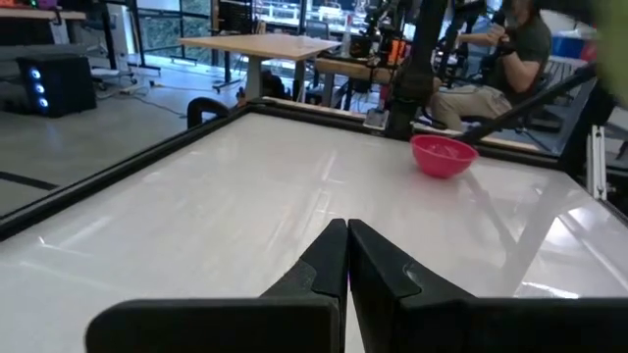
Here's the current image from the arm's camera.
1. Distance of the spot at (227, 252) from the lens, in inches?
The depth is 12.6 in.
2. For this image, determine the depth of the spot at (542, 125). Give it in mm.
That's 3321 mm.
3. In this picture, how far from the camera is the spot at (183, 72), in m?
The depth is 3.951 m.
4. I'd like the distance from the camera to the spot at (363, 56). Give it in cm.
It's about 201.3 cm away.
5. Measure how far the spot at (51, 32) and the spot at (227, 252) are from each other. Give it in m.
It comes to 3.786 m.
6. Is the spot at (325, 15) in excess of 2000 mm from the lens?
yes
